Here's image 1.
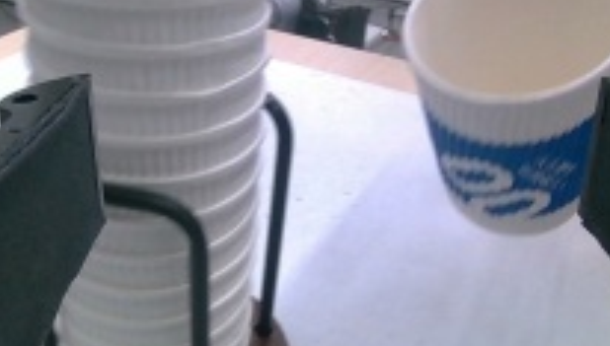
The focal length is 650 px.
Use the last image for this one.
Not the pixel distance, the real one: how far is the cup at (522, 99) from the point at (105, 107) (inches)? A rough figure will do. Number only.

5

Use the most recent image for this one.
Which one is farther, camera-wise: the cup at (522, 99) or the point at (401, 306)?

point at (401, 306)

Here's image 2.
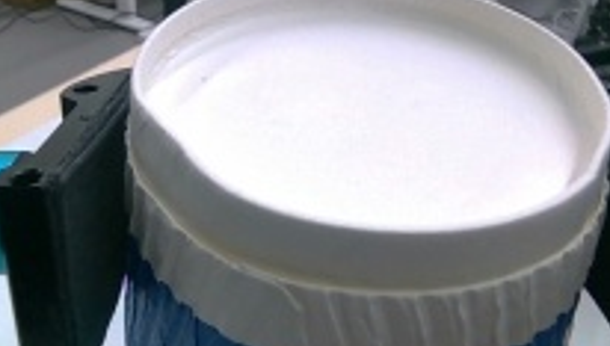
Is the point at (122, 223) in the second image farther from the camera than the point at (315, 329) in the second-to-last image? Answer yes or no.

No

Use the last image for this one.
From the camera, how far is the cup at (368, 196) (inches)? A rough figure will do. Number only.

3

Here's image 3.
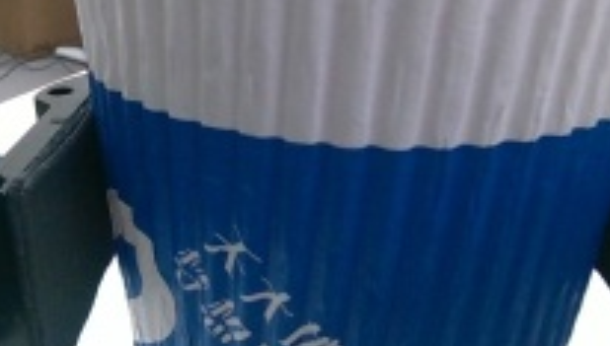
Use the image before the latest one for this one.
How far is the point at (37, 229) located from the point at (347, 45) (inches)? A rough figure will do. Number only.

2

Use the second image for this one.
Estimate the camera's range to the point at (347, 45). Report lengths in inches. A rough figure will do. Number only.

4

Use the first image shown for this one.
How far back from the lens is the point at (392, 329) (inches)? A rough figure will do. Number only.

13

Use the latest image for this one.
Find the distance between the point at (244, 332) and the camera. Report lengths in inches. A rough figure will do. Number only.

3

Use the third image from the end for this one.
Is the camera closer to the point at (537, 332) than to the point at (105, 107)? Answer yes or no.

No

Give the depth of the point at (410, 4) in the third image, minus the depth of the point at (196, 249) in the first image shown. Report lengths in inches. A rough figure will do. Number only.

-6

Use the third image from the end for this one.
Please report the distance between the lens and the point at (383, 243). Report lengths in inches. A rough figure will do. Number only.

15

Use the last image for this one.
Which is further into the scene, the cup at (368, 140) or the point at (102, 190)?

point at (102, 190)

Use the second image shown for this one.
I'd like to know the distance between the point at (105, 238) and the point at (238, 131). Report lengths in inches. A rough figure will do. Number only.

1

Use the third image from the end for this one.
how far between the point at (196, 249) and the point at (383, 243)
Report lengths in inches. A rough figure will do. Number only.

8

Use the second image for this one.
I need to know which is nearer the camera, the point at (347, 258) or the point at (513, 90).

point at (347, 258)

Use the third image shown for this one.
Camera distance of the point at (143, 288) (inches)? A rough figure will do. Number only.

3

